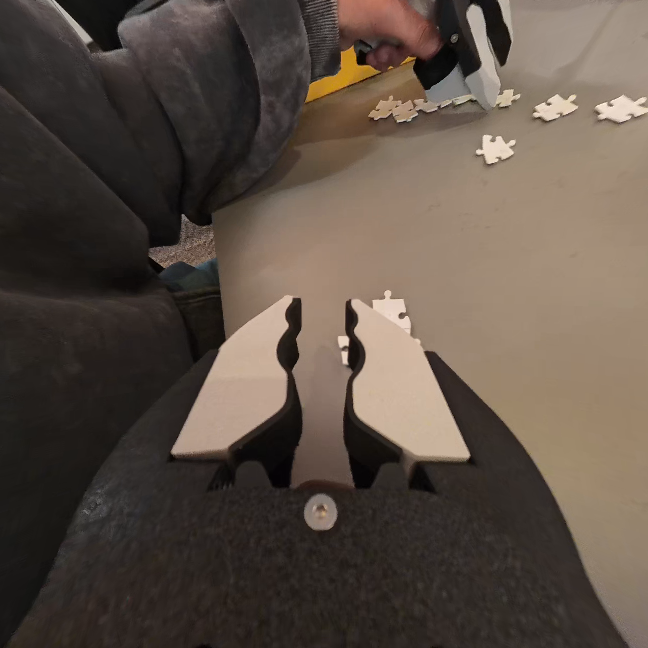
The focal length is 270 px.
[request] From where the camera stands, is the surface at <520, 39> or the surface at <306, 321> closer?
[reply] the surface at <306, 321>
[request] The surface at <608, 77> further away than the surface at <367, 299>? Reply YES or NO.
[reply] YES
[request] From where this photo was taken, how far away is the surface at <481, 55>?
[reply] 23.5 centimeters
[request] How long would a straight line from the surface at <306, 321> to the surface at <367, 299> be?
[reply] 5.6 centimeters
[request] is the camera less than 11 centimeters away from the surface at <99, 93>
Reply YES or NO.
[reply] NO
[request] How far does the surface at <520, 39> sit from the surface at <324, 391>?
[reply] 47.4 centimeters
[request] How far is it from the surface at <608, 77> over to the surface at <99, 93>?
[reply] 47.4 centimeters
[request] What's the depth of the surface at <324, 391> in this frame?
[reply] 20.8 centimeters
